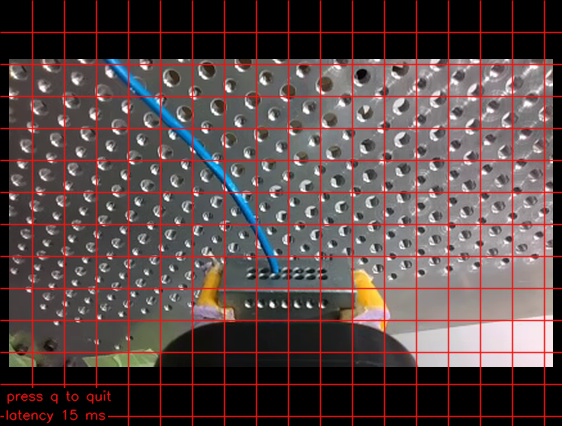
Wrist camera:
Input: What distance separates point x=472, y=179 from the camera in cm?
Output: Point x=472, y=179 has a depth from the camera of 24.3 cm.
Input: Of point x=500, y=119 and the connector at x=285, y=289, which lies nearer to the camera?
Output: Point x=500, y=119 and the connector at x=285, y=289 differ in depth, and the closer of them is the connector at x=285, y=289.
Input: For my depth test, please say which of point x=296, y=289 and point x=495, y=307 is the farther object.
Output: Of point x=296, y=289 and point x=495, y=307, the one farther from the camera is point x=495, y=307.
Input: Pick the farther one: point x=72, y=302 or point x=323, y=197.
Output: Between point x=72, y=302 and point x=323, y=197, the one lying at greater depth is point x=72, y=302.
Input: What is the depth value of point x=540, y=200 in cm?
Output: The distance from the camera to point x=540, y=200 is 25.1 cm.
